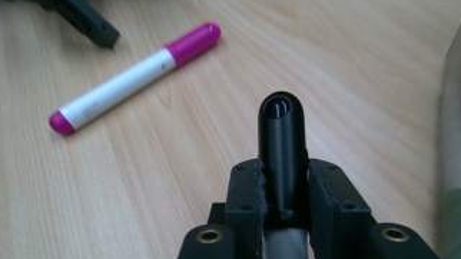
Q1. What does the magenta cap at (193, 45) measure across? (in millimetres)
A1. Maybe 17 millimetres.

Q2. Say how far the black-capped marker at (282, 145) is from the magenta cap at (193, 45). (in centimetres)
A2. Somewhere around 15.3 centimetres.

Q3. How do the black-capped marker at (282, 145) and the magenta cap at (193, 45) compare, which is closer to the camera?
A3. The black-capped marker is nearer the lens.

